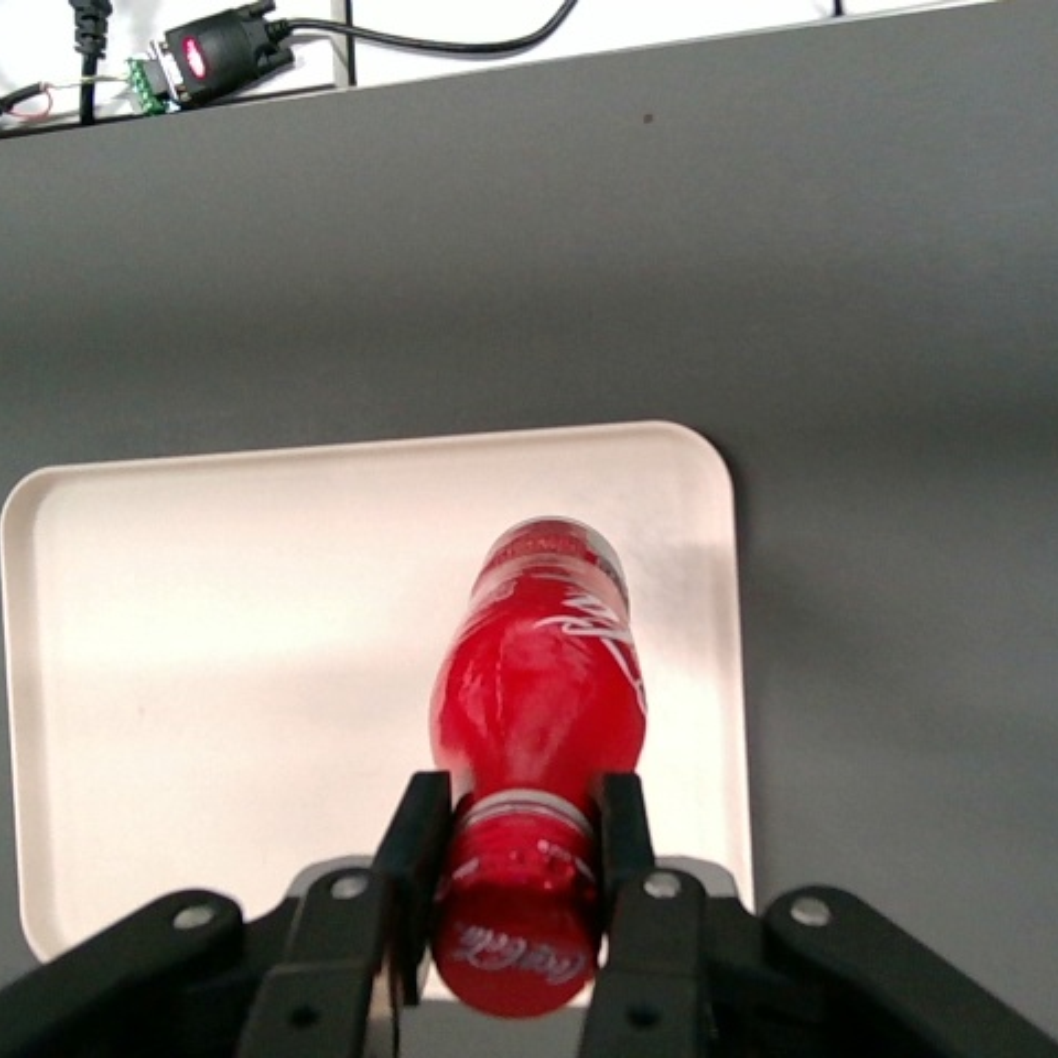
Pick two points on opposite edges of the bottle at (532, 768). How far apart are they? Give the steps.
Physical size ≈ 3.6 cm
Endpoints: (441, 768), (631, 768)
Size in pixels = 631 - 441 = 190 px
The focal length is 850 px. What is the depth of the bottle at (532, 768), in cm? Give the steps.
Depth = focal length × physical size / size in pixels = 850 × 3.6 / 190 = 16.1 cm
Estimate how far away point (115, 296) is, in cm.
43.1
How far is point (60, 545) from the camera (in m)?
0.438
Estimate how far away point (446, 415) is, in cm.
40.7
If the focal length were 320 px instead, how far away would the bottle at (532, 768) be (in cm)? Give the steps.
Depth = focal length × physical size / size in pixels = 320 × 3.6 / 190 = 6.1 cm
